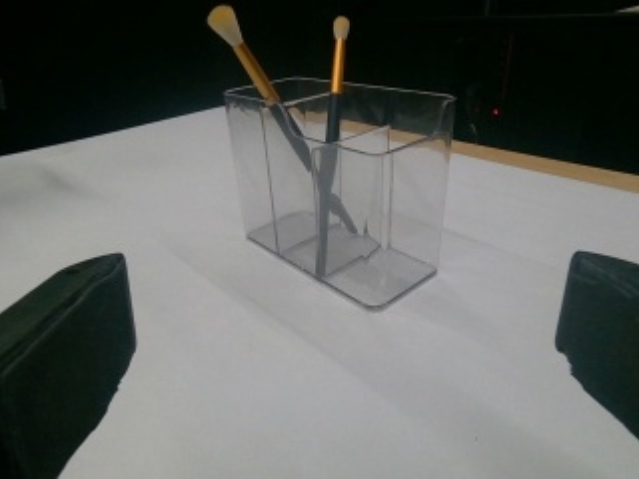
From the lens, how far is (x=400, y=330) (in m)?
0.219

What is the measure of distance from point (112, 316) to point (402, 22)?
1356mm

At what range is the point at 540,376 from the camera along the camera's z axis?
0.188 m

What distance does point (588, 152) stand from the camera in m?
1.579

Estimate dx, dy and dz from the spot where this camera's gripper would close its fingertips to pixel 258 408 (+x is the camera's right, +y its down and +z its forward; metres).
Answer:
(-0.030, 0.064, 0.067)

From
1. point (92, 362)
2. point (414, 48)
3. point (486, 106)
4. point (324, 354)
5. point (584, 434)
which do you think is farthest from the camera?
point (486, 106)

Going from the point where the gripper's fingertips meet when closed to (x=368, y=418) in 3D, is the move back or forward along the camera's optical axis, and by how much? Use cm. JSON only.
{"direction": "forward", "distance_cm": 6.0}

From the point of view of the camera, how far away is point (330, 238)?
0.768ft

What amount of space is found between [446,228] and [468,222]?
0.064ft

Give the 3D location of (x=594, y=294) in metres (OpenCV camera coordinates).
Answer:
(0.050, 0.010, 0.080)

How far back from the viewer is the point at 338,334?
0.218 metres

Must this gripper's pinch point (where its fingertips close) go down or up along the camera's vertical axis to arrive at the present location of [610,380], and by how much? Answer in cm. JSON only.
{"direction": "down", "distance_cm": 1.8}

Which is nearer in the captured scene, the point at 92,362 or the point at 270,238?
the point at 92,362

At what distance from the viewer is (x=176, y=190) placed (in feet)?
1.326

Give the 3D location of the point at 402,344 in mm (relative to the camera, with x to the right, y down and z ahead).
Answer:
(39, 50, 209)

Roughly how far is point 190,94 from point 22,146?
492 millimetres

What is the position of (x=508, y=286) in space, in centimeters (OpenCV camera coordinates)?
(10.5, 2.6, 24.6)

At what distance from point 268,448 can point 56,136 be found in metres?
1.177

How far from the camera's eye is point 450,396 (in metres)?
0.181

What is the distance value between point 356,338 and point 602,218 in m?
0.216

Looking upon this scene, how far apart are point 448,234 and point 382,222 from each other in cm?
11.3

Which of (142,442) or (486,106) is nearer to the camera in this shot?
(142,442)

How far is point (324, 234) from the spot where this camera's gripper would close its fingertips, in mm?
124

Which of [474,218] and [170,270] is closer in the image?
[170,270]

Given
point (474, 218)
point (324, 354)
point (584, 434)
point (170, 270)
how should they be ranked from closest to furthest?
point (584, 434)
point (324, 354)
point (170, 270)
point (474, 218)

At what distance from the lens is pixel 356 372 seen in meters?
0.195

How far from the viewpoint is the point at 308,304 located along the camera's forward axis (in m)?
0.241
